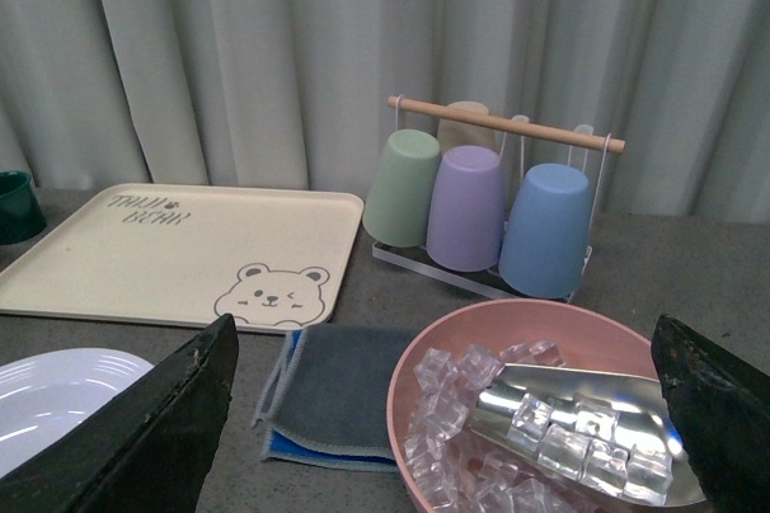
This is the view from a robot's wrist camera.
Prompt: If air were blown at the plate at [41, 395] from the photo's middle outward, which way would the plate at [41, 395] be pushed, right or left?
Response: left

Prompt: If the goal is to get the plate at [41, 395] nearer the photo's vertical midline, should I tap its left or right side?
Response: left

